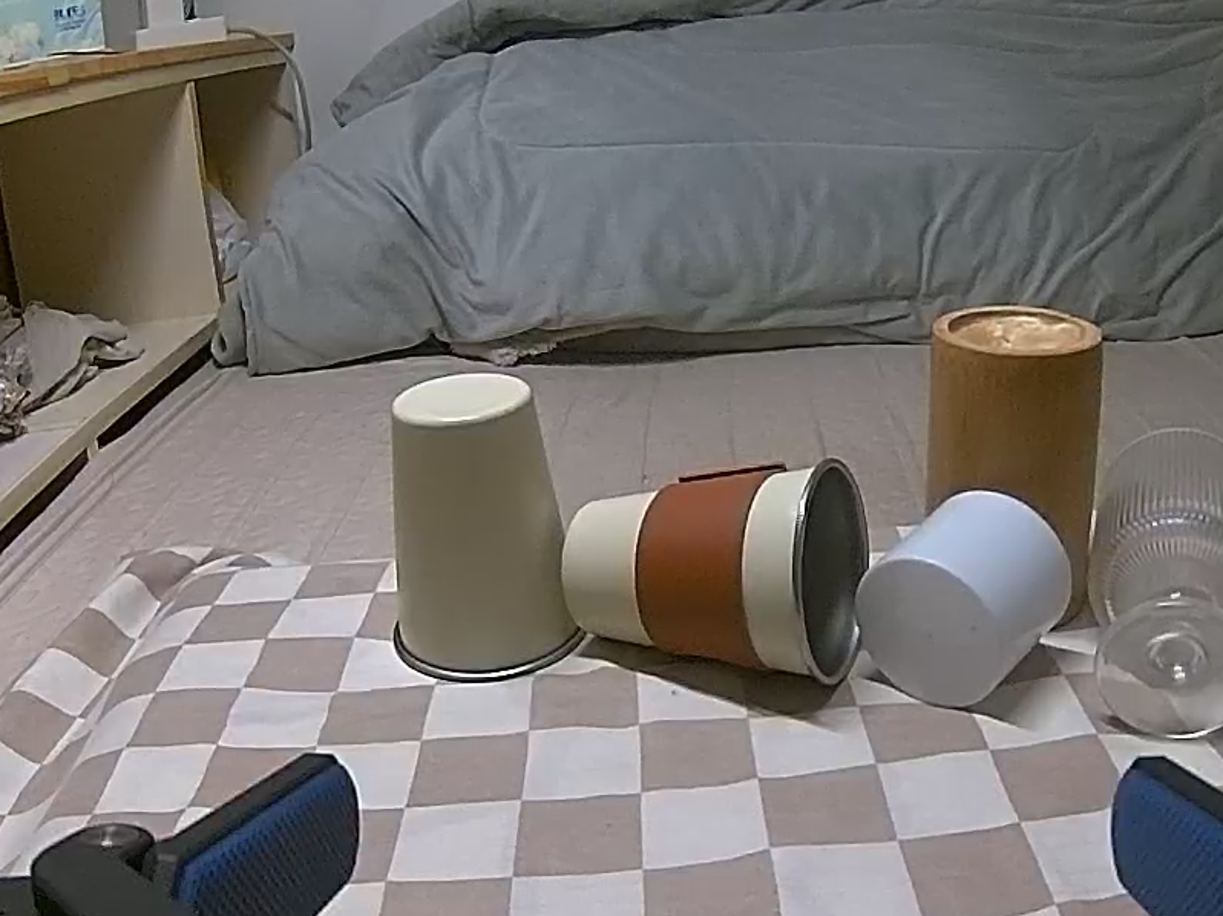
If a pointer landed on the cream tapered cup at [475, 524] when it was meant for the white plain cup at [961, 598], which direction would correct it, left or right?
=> right
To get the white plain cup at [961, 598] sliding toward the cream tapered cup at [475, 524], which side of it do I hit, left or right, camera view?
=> right
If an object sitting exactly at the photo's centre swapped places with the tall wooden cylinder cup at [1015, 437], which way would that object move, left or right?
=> right
